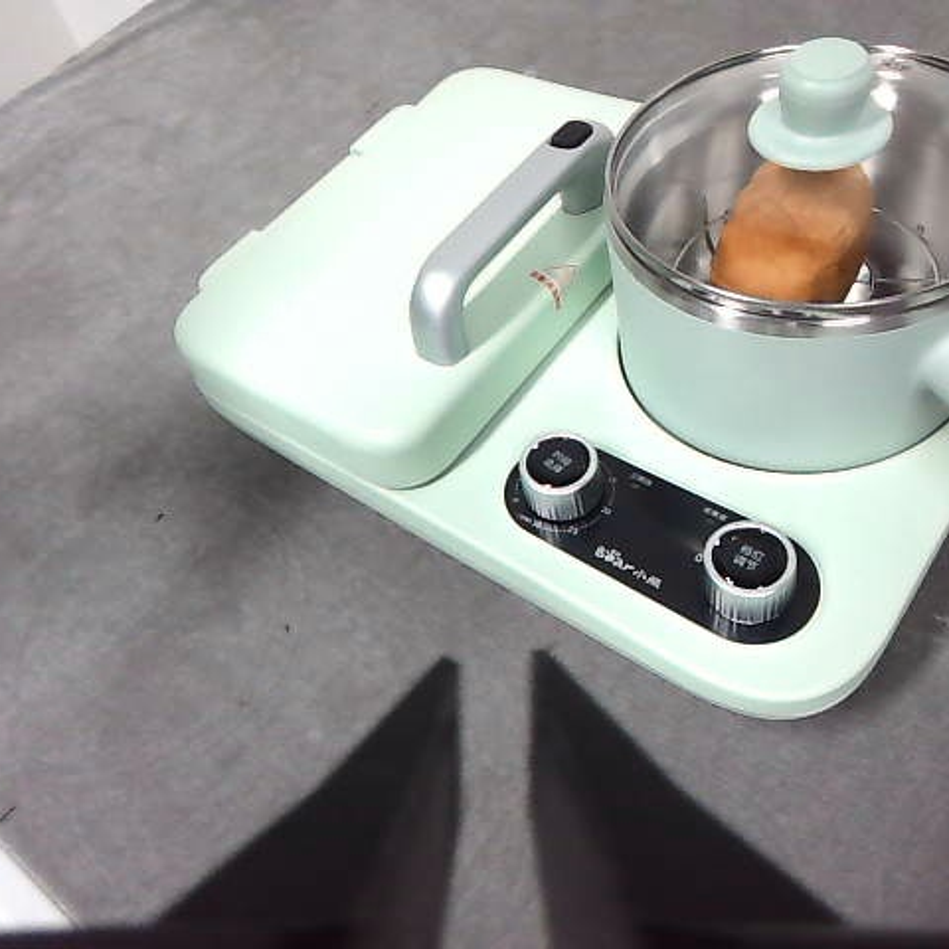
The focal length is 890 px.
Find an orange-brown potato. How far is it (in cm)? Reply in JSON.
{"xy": [797, 232], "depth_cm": 33.3}
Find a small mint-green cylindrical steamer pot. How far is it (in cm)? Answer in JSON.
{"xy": [779, 386], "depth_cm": 32.4}
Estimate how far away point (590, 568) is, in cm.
35.7
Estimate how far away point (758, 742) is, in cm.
36.0
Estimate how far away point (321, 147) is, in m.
0.678
